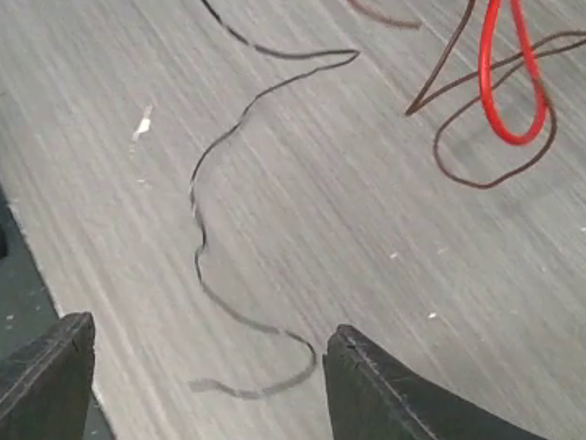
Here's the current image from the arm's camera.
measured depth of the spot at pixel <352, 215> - 334 millimetres
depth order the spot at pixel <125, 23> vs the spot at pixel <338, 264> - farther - the spot at pixel <125, 23>
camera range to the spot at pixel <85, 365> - 137 millimetres
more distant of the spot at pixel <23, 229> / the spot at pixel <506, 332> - the spot at pixel <23, 229>
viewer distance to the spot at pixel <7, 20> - 432 millimetres
